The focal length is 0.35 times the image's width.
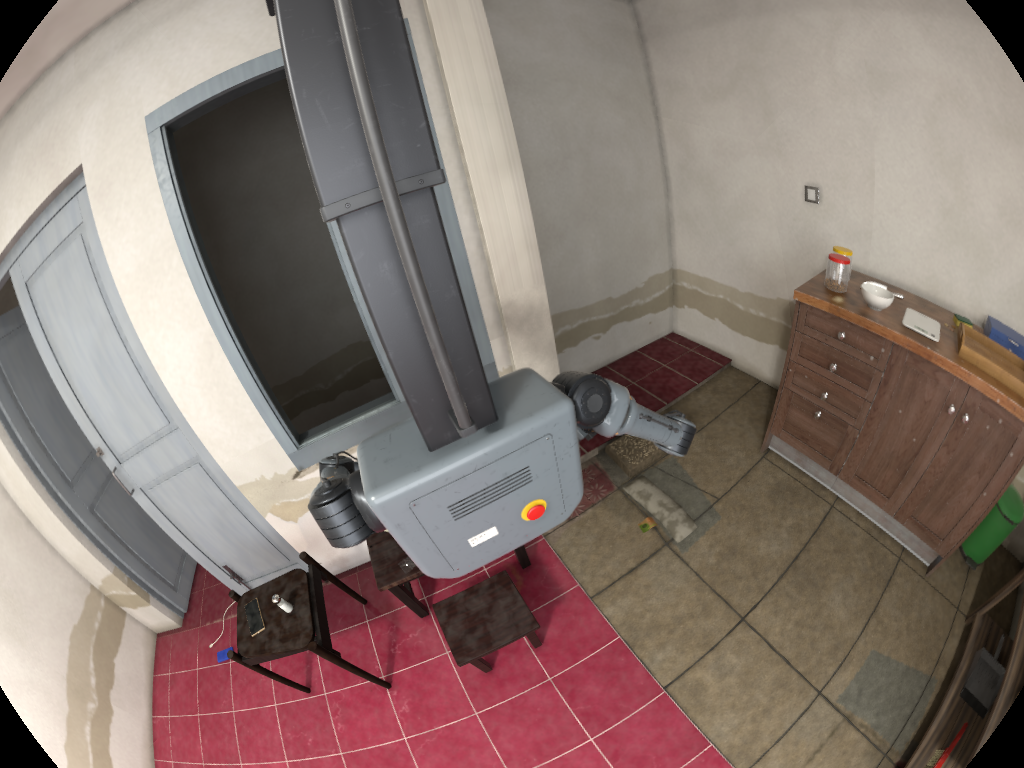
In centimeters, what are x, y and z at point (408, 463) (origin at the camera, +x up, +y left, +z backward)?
(-10.7, 14.0, -46.2)

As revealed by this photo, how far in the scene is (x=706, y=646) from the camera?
912 millimetres

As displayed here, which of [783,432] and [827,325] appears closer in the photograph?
[827,325]

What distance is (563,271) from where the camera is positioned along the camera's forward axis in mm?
1977

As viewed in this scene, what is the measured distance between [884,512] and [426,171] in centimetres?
204.6

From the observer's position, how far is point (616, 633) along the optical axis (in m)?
1.06

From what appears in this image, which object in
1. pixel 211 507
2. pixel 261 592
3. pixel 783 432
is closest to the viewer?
pixel 261 592

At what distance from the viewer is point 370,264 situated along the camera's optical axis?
337 mm

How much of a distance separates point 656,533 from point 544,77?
2309 mm

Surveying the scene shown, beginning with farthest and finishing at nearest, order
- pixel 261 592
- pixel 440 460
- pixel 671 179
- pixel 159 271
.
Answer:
pixel 671 179 → pixel 261 592 → pixel 159 271 → pixel 440 460

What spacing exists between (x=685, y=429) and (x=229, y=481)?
5.366ft

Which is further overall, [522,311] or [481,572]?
[481,572]

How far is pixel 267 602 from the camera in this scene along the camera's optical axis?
0.91m

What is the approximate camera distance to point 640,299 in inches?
92.19

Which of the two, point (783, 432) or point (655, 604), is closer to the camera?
point (655, 604)

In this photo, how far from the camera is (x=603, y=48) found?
140.6 centimetres

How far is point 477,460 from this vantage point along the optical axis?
46.9 cm

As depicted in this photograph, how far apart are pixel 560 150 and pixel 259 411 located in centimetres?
186.7

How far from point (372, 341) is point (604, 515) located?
122.7cm

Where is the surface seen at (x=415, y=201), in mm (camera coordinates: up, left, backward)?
(189, 100, -329)

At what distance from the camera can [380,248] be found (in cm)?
33.4

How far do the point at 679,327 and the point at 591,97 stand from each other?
5.832 ft

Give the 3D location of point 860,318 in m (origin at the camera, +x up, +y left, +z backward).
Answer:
(0.232, -1.232, -0.824)
